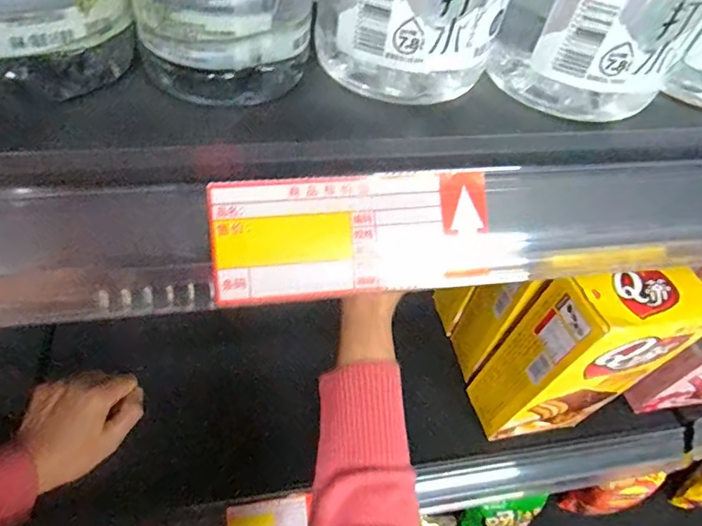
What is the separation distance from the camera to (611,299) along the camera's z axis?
0.37 metres

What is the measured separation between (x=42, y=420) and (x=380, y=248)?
0.41 metres

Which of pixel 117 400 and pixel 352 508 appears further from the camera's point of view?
pixel 117 400

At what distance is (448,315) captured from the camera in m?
0.59

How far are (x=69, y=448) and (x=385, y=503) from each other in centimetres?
29.5

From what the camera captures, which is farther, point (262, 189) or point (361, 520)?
point (361, 520)

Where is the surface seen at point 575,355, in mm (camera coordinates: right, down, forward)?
(169, 71, 387)

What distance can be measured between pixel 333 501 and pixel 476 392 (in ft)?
0.86

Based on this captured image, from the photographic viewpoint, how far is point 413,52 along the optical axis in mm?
171

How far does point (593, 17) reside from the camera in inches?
6.67

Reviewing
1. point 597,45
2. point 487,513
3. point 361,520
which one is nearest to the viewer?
point 597,45

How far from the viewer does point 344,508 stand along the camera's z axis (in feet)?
1.00

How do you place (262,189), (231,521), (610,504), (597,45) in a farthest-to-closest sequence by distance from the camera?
(610,504) → (231,521) → (597,45) → (262,189)

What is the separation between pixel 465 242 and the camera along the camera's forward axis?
0.17 meters

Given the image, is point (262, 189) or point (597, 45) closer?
point (262, 189)

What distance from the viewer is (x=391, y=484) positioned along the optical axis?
1.019ft

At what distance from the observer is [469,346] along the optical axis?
0.54 metres

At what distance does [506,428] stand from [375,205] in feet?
1.35

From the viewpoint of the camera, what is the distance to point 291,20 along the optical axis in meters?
0.16

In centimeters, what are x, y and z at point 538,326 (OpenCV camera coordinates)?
(15.4, 5.3, 42.0)

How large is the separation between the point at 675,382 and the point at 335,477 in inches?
15.25

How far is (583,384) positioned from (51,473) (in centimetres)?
46.4

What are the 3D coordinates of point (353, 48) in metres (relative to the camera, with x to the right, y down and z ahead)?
(0.000, -0.077, 0.176)
